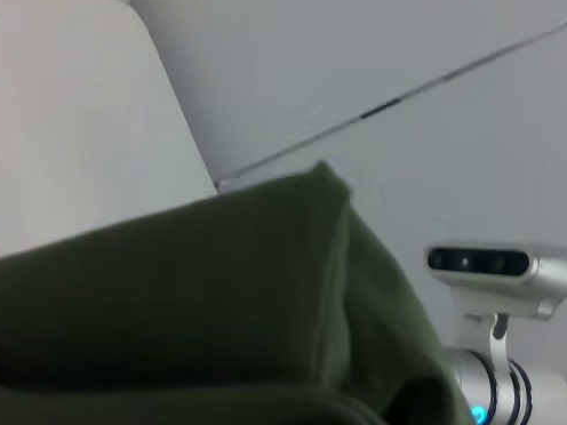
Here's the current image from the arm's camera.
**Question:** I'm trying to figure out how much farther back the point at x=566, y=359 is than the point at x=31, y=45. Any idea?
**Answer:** 179 mm.

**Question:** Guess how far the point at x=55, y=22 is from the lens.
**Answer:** 543 mm.

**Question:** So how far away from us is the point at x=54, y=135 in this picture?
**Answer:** 477 mm.

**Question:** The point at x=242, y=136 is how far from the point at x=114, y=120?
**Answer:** 187 mm.

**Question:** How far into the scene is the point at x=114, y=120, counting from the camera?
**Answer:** 566 mm.

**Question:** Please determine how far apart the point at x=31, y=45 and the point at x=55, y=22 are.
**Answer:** 53 mm.

